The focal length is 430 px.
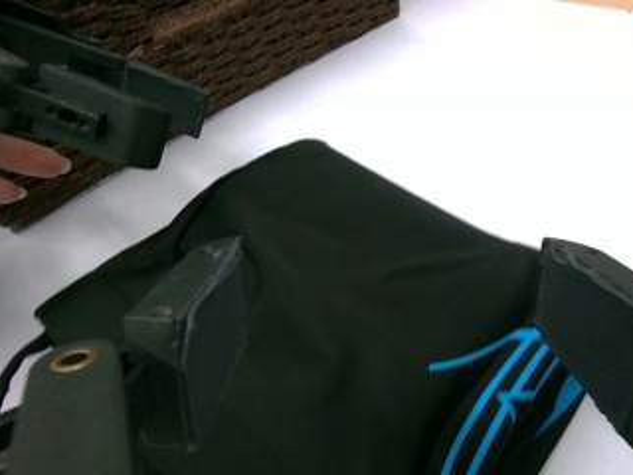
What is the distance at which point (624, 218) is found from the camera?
197 mm

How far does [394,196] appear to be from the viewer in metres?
0.216

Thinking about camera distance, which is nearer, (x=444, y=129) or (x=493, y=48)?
(x=444, y=129)

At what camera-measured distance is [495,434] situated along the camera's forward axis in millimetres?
129

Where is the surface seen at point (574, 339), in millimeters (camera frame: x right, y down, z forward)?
(52, 20, 82)

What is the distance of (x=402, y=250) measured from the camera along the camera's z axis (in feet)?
0.656

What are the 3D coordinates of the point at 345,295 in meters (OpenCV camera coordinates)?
(0.013, 0.026, 0.190)

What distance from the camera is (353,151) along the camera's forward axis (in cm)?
28.4

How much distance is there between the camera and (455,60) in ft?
1.089

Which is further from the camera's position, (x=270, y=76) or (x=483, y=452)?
(x=270, y=76)

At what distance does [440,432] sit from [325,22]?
0.337 m

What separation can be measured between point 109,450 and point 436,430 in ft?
0.409

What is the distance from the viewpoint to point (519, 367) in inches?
5.38

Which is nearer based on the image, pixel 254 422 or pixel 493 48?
pixel 254 422

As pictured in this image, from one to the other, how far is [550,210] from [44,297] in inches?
11.25

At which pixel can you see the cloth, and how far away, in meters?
(351, 246), 0.206 meters

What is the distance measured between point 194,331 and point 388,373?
111 millimetres

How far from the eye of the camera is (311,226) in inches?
8.42
